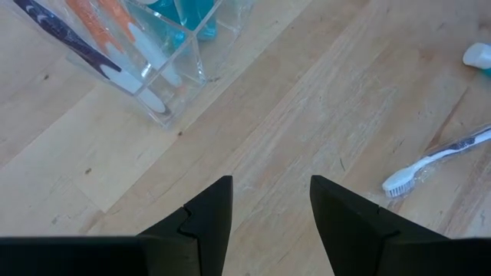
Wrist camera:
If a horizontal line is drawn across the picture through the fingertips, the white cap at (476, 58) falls above it.
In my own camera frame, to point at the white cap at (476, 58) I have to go up.
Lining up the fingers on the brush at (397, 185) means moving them 12.5 cm to the right and 5.8 cm down.
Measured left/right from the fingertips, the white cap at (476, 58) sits 23.2 cm to the right.
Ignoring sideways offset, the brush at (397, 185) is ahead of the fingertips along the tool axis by 9.9 cm.
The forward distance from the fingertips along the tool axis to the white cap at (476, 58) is 18.0 cm.
